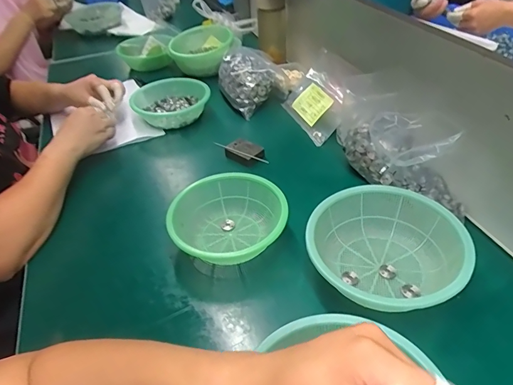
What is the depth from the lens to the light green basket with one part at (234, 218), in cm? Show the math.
Edge pixels: (165, 218), (288, 218)
Real size across the view ≈ 17.5 cm
Apparent size = 288 - 165 = 123 px
Focal length ≈ 390 px
Depth = focal length * real size / apparent size = 390 * 17.5 / 123 = 55.5 cm
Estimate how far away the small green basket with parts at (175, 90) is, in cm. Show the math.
Edge pixels: (128, 101), (210, 94)
Real size across the view ≈ 17.8 cm
Apparent size = sqrt((210 - 128)^2 + (101 - 94)^2) = 82 px
Depth = focal length * real size / apparent size = 390 * 17.8 / 82 = 84.7 cm
